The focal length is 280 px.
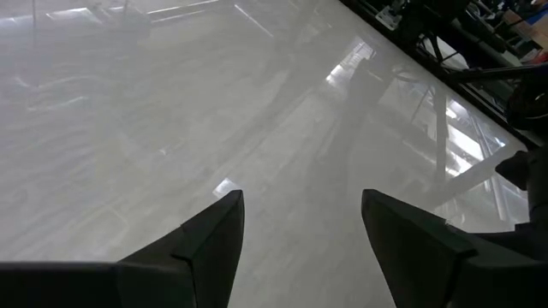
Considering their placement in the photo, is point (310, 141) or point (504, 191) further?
point (504, 191)

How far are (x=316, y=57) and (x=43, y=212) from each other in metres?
0.35

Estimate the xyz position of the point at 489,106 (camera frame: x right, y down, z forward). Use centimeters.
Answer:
(46.7, -11.0, 60.1)

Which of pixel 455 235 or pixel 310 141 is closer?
pixel 455 235

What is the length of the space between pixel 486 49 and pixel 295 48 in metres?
0.80

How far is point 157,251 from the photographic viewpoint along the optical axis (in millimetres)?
62

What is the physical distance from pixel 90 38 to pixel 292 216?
21.0 cm

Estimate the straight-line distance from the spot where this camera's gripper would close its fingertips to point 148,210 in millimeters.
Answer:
100

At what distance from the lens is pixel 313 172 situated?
0.25 metres

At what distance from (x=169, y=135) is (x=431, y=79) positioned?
591 mm

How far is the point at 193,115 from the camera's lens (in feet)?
0.72

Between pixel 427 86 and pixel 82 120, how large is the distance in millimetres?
578

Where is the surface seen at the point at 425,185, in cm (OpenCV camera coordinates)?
(17.4, 3.4, 32.3)

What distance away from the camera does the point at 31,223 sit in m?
0.13

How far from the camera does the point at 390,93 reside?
437 millimetres

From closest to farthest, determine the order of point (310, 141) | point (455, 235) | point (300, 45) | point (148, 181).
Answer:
1. point (455, 235)
2. point (148, 181)
3. point (310, 141)
4. point (300, 45)

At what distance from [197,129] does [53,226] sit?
0.11m

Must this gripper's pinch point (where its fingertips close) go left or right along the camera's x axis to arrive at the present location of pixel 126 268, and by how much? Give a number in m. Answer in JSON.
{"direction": "left", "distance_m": 0.031}

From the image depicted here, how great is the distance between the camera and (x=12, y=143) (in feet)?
0.49

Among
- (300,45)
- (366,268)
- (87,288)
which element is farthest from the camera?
(300,45)

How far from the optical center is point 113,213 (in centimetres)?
15.2

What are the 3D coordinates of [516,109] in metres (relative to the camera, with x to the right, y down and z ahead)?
(0.207, -0.040, 0.236)

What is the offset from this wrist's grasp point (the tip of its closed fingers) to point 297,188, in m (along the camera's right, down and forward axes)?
(0.007, 0.007, 0.117)

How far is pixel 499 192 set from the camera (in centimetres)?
41.1

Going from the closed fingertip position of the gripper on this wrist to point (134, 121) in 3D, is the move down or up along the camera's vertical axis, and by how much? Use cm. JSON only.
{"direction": "up", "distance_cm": 4.3}

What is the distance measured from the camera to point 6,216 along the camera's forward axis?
0.425 feet

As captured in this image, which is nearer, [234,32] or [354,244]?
[354,244]
